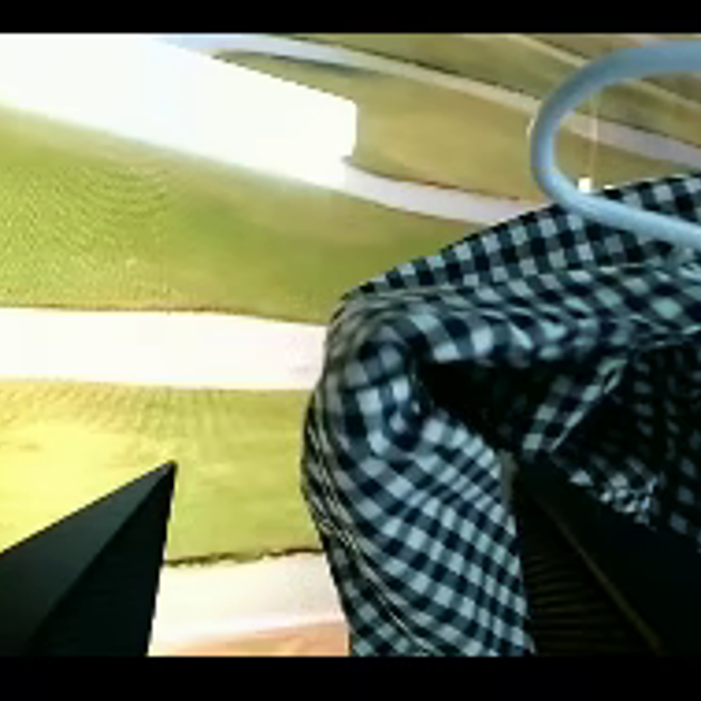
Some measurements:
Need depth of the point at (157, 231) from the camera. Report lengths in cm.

27.6 cm, roughly.

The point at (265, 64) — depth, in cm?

It's roughly 29.8 cm from the lens.

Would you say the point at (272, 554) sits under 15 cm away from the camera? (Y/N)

N

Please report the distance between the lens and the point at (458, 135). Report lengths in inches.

That's 13.6 in.

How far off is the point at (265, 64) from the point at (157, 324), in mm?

Close to 96 mm.

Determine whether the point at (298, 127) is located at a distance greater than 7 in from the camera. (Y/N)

Y

